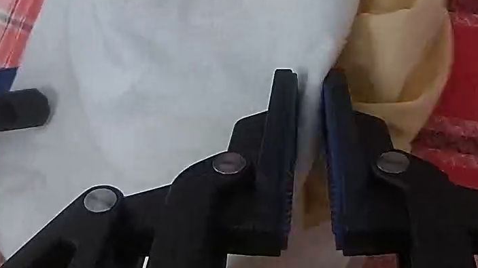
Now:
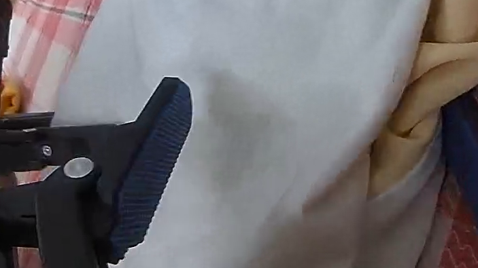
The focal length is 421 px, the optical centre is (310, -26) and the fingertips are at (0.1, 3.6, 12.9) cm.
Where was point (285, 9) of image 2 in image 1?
[217, 56]
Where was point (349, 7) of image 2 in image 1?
[278, 61]
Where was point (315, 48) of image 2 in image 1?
[245, 95]
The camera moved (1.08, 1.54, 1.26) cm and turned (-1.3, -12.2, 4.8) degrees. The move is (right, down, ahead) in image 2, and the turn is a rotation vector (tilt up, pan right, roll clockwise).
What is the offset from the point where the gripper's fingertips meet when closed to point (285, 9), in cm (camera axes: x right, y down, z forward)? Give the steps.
Same point in image 1: (217, 56)
Lens distortion: small
Without the rotation = (217, 56) rotated by (1.3, 12.2, -4.8) degrees = (315, 48)
Shift in y = 48 − 9 = 39 px
Pixels from centre = 48 − (-26) = 74 px
Depth = (focal length × move down − pixels from centre × move ahead) / shift = (421 × 1.54 − 74 × 1.26) / 39 = (648.34 − 93.24) / 39 = 555.1 / 39 = 14.2 cm
Right of the camera = (x − centre x) × depth / focal length = (285 − 310) × 14.2 / 421 = -0.8 cm
Down from the camera = (y − centre y) × depth / focal length = (9 − (-26)) × 14.2 / 421 = 1.2 cm
From the fingertips = (right, down, depth) − fingertips = (-0.8, 1.2, 14.2) − (0.1, 3.6, 12.9) = (-0.9, -2.4, 1.3) cm
Between the fingers? no
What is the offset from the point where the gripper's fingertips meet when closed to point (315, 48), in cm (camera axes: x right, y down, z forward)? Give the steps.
Same point in image 1: (245, 95)
Lens distortion: too large to triangulate
Depth by eye ≈ 11.9 cm
Right of the camera = (x − centre x) × depth / focal length = (315 − 310) × 11.9 / 421 = 0.1 cm
Down from the camera = (y − centre y) × depth / focal length = (48 − (-26)) × 11.9 / 421 = 2.1 cm
From the fingertips = (right, down, depth) − fingertips = (0.1, 2.1, 11.9) − (0.1, 3.6, 12.9) = (0.0, -1.5, -1.0) cm
Between the fingers? maybe
